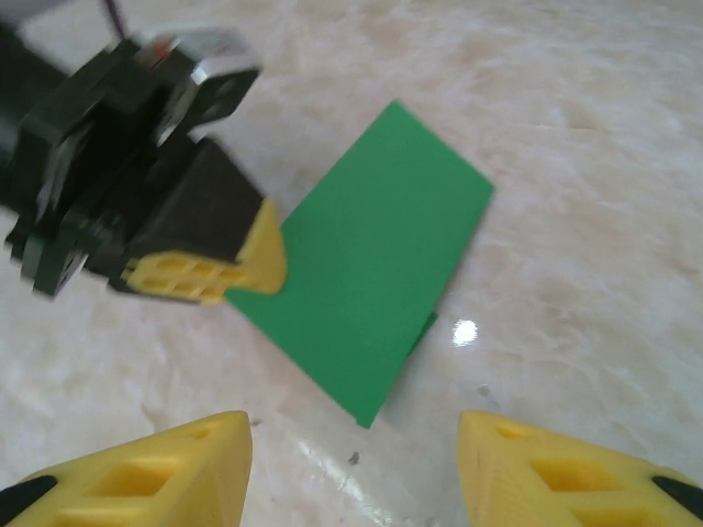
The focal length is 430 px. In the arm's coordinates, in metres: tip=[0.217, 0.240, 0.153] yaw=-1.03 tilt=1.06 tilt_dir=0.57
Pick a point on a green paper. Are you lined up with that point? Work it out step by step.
Green paper: at (377, 238)
Going straight down, the gripper lands at: (370, 506)
Error right in the image ≈ 0.009 m
Error up in the image ≈ 0.132 m
Image right, in the arm's axes = (cos(yaw), sin(yaw)) = (cos(-1.03), sin(-1.03)) = (0.515, -0.857)
Image up, in the arm's axes = (-sin(yaw), cos(yaw)) = (0.857, 0.515)
Move = error right × image right + error up × image up = 0.009 × (0.515, -0.857) + 0.132 × (0.857, 0.515) = (0.118, 0.060) m
Target = tip + move = (0.217, 0.240) + (0.118, 0.060) = (0.335, 0.300) m
Distance to move = √(0.118² + 0.060²) = 0.132 m
Lined up (within 0.02 m)? 0.132 ≥ 0.02, so no
